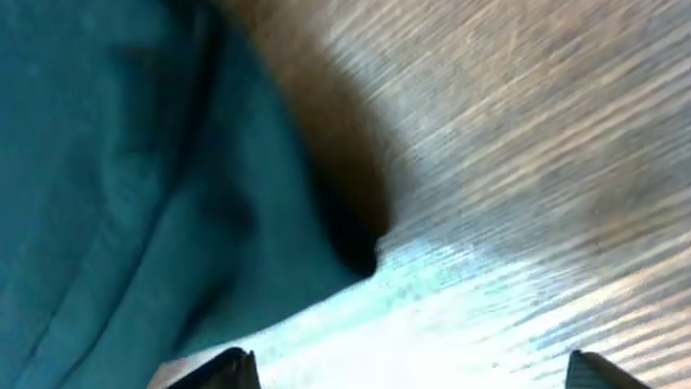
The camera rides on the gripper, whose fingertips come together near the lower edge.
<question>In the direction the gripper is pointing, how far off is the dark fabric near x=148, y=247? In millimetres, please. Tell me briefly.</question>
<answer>Estimated 61 millimeters.</answer>
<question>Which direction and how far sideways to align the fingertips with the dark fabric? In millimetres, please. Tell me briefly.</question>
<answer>For the dark fabric: 88 millimeters to the left.</answer>
